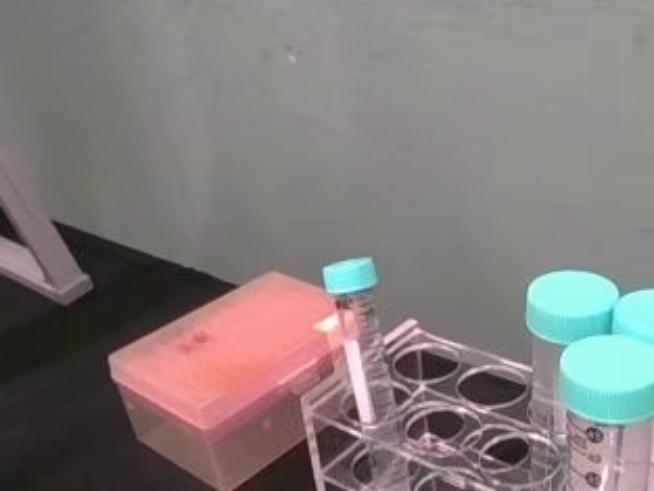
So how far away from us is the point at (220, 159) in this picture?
103.0 centimeters

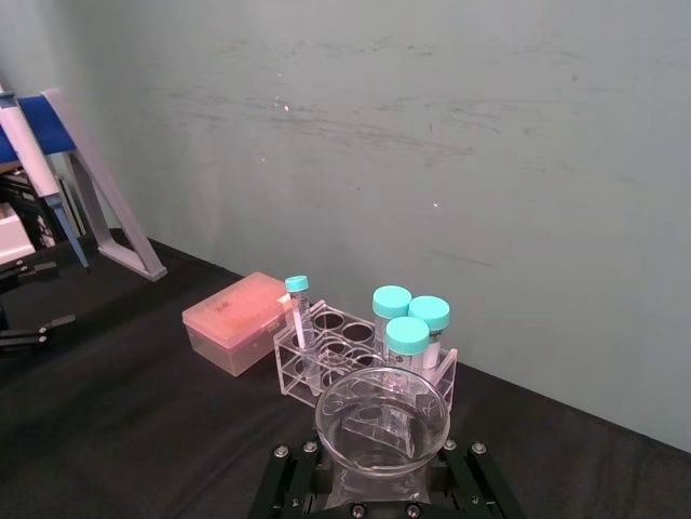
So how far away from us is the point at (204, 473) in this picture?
36.5 centimeters

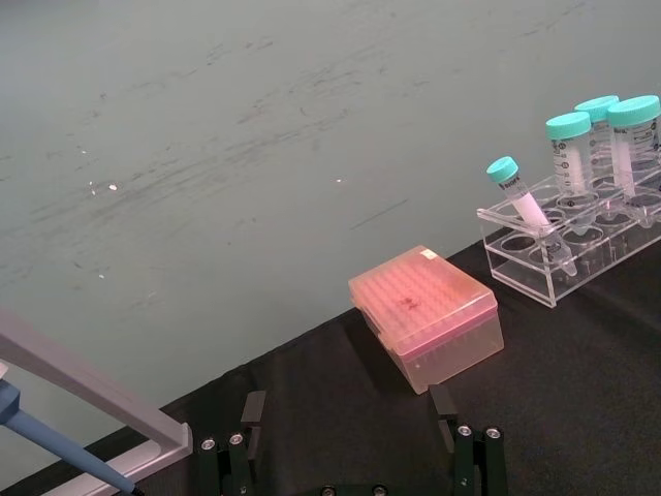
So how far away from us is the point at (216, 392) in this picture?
39.4 centimeters

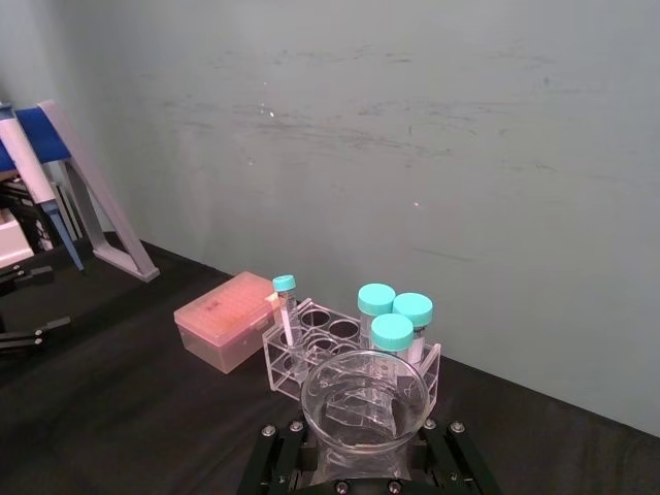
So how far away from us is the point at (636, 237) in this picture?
54.0 centimeters

